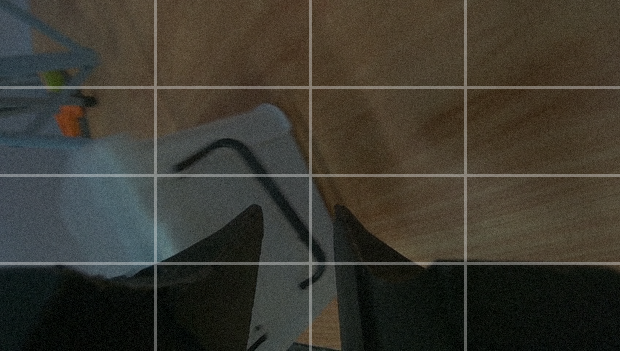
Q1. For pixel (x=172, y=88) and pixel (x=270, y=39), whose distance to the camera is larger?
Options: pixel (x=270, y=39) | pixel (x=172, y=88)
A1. pixel (x=172, y=88)

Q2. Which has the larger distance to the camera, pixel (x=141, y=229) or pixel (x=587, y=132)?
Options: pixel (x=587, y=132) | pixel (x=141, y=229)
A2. pixel (x=141, y=229)

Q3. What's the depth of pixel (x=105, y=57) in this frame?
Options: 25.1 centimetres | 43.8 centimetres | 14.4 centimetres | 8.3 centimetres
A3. 43.8 centimetres

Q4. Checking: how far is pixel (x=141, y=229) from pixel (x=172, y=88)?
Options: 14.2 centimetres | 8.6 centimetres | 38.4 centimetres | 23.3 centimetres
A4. 23.3 centimetres

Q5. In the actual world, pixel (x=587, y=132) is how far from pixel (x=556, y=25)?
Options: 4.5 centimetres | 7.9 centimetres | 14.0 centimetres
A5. 4.5 centimetres

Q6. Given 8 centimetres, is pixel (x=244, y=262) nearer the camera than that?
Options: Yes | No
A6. No

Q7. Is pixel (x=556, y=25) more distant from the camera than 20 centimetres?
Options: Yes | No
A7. No

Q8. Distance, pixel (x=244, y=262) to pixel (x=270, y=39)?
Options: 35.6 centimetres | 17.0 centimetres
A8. 17.0 centimetres

